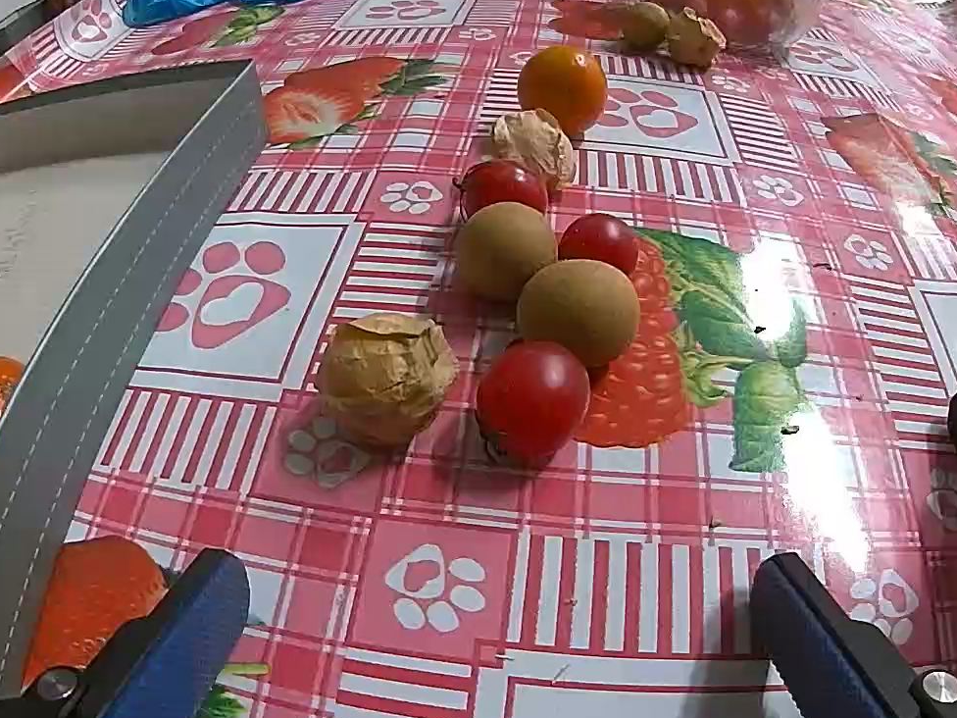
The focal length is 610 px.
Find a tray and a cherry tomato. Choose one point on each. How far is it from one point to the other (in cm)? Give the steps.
Tray: pixel (41, 231), depth ≈ 18.1 cm
Cherry tomato: pixel (531, 399), depth ≈ 12.1 cm
Difference across the image ≈ 19.4 cm
Depth difference = 18.1 - 12.1 = 6.0 cm
Straight-line distance = √(difference across the image² + depth difference²) = √(19.4² + 6.0²) = 20.3 cm
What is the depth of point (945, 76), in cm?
31.6
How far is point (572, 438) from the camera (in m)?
0.14
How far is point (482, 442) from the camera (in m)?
0.13
